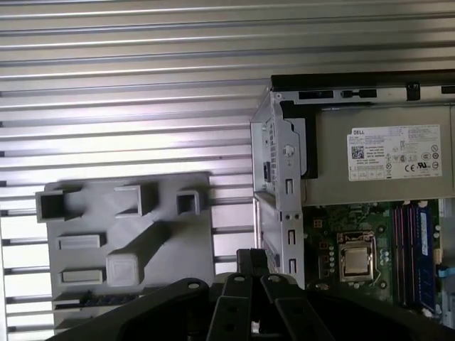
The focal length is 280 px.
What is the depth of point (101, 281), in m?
0.364
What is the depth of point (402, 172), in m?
0.226
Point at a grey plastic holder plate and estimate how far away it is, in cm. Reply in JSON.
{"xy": [94, 218], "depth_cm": 36.9}
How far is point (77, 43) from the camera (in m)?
0.372
